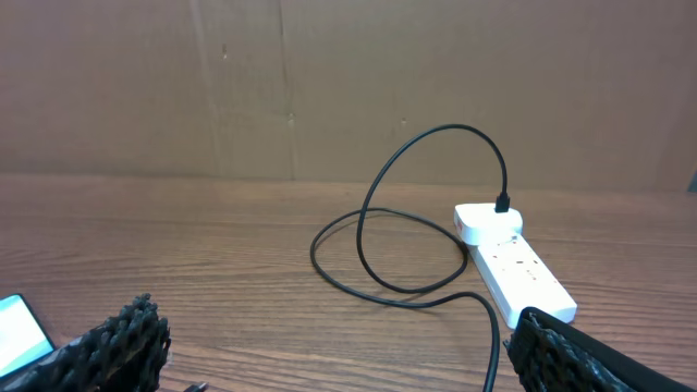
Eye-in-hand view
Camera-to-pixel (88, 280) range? About 40.3 centimeters.
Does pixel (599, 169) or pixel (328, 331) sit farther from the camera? Pixel (599, 169).
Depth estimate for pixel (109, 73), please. About 60.8 centimeters.
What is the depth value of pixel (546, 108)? About 54.6 centimeters.
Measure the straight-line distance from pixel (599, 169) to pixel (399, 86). About 35.8 centimeters.
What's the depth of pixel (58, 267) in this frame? About 42.5 centimeters.
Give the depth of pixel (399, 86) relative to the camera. About 55.9 centimeters.
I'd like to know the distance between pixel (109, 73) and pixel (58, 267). About 35.6 centimeters.
